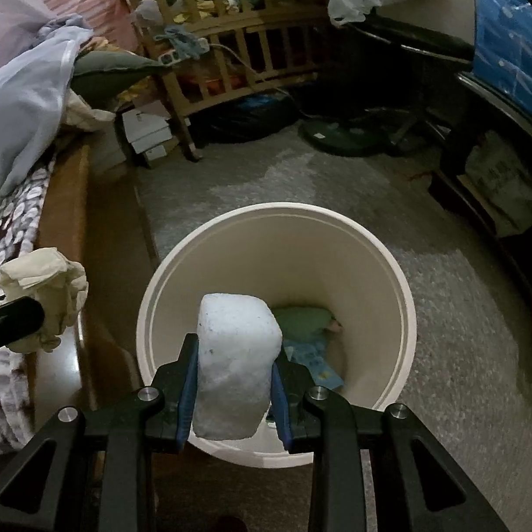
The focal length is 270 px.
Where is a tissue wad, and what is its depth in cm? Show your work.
Position in the image: (238, 331)
Edges: (198, 366), (271, 369)
Size in pixels = √((271 − 198)² + (369 − 366)²) = 73 px
Real size ≈ 2.8 cm
Distance = focal length × real size / size in pixels = 270 × 2.8 / 73 = 10.4 cm
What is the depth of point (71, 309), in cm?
12.9
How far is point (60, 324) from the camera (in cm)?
12.8
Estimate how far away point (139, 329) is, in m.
0.248
